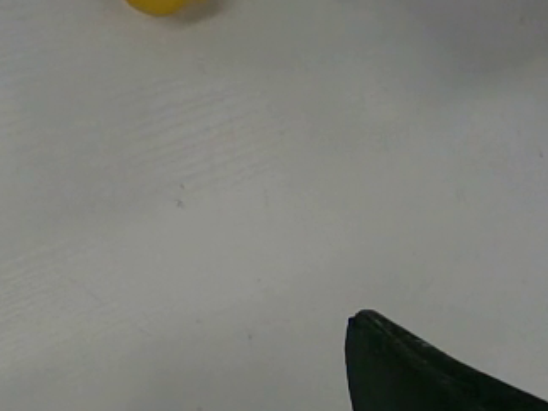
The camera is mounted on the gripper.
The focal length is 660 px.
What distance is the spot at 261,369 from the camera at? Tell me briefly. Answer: The spot at 261,369 has a depth from the camera of 29.9 centimetres.
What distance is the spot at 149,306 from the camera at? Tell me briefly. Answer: The spot at 149,306 has a depth from the camera of 28.0 centimetres.
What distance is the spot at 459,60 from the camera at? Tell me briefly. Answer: The spot at 459,60 has a depth from the camera of 34.7 centimetres.
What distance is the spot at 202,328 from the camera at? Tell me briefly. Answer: The spot at 202,328 has a depth from the camera of 28.9 centimetres.
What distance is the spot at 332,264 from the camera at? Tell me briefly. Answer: The spot at 332,264 has a depth from the camera of 31.5 centimetres.
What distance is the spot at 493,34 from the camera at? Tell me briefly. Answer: The spot at 493,34 has a depth from the camera of 35.6 centimetres.
